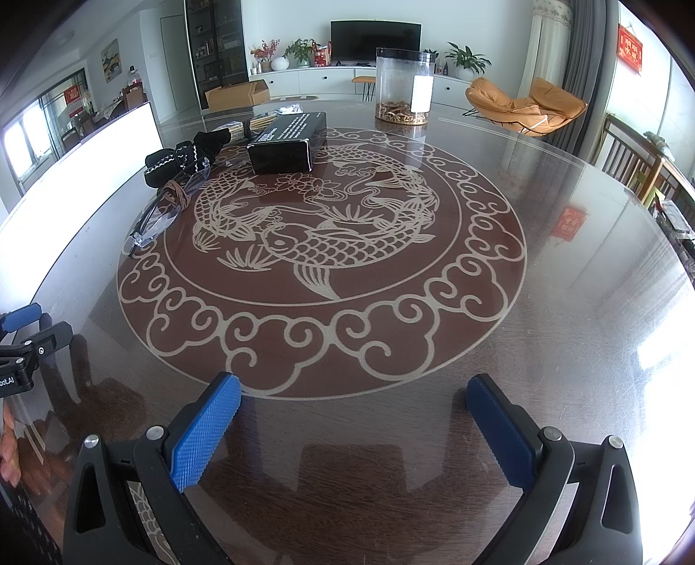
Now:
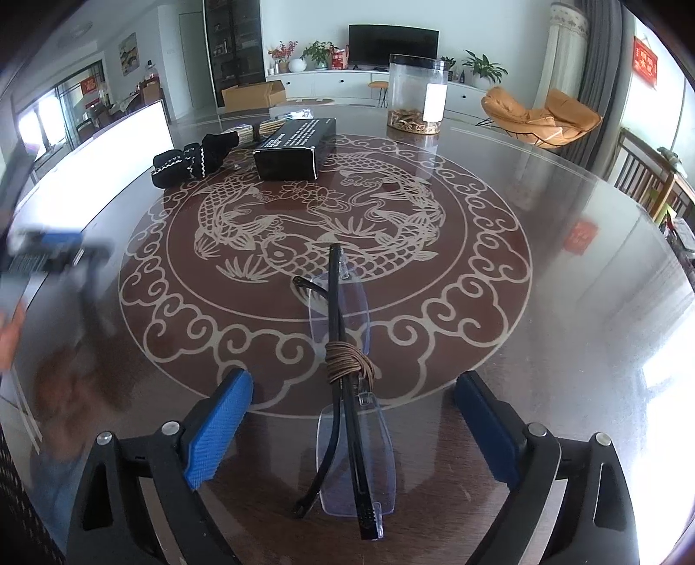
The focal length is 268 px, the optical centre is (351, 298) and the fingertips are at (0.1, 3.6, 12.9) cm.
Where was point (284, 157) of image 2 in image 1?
[279, 150]
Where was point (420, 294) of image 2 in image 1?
[421, 274]
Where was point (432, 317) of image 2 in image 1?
[435, 295]
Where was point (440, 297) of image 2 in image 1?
[441, 276]
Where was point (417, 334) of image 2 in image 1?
[422, 312]
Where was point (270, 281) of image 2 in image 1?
[273, 268]
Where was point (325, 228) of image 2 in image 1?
[324, 216]
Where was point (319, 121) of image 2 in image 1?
[309, 115]
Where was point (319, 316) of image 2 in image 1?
[325, 299]
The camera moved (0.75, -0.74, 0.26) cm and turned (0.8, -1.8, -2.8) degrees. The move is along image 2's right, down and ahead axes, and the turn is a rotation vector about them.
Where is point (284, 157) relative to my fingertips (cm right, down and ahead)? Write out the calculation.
Same point in image 1: (279, 150)
Lens distortion: too large to triangulate
Estimated depth ≈ 20.8 cm
Right of the camera ≈ -5.9 cm
Down from the camera ≈ -12.4 cm
Offset = (right, down, depth) − fingertips = (-5.9, -12.4, 20.8) − (0.1, 3.6, 12.9) = (-6.0, -16.0, 7.9) cm
Would the fingertips close on that exact spot? no
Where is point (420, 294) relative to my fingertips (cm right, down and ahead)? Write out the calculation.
Same point in image 1: (421, 274)
Lens distortion: small
With the camera's turn undone = (421, 274) rotated by (-0.8, 1.8, 2.8) degrees = (431, 281)
Shift in y = 281 − 294 = -13 px
Pixels from centre = 281 − 298 = -17 px
Depth = (focal length × move down − pixels from centre × move ahead) ÷ shift = (268 × (-0.74) − (-17) × 0.26) ÷ (-13) = (-198.32 − (-4.42)) ÷ (-13) = -193.9 ÷ (-13) = 14.9 cm
Right of the camera = (x − centre x) × depth ÷ focal length = (420 − 351) × 14.9 ÷ 268 = 3.8 cm
Down from the camera = (y − centre y) × depth ÷ focal length = (294 − 298) × 14.9 ÷ 268 = -0.2 cm
Offset = (right, down, depth) − fingertips = (3.8, -0.2, 14.9) − (0.1, 3.6, 12.9) = (3.7, -3.8, 2.0) cm
Would the fingertips close on that exact spot? no
